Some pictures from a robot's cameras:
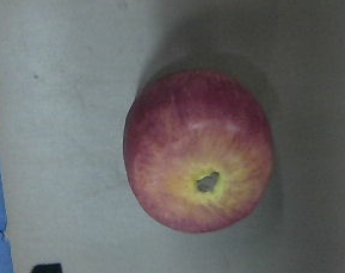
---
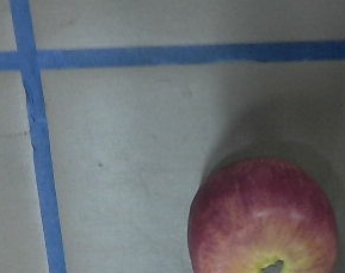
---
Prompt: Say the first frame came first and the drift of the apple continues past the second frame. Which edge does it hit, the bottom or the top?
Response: the bottom

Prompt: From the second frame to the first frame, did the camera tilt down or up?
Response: down

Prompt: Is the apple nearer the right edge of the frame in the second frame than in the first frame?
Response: yes

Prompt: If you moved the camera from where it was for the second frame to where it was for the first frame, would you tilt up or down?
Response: down

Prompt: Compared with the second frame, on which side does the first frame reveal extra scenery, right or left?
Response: right

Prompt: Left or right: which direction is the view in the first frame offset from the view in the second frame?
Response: right

